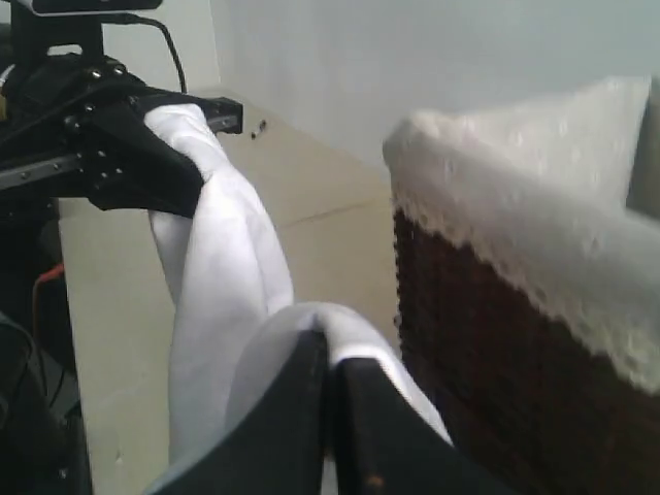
Question: If I'm looking through this camera, how far away is the point at x=183, y=40? Roughly is fine.
Answer: Looks like 150 centimeters.

Question: If I'm looking through this camera, how far away is the point at x=436, y=443? Roughly is fine.
Answer: Looks like 7 centimeters.

Question: If I'm looking through this camera, how far away is the point at x=349, y=353? Roughly is fine.
Answer: Looks like 10 centimeters.

Question: If I'm looking through this camera, how far away is the point at x=380, y=284? Roughly is fine.
Answer: Looks like 78 centimeters.

Question: If I'm looking through this camera, how far away is the point at x=140, y=398? Roughly is fine.
Answer: Looks like 61 centimeters.

Question: If I'm looking through this camera, how far away is the point at x=516, y=59? Roughly is fine.
Answer: Looks like 71 centimeters.

Question: Can you tell how far the point at x=372, y=388 is from the camera? Roughly is fine.
Answer: Close to 9 centimeters.

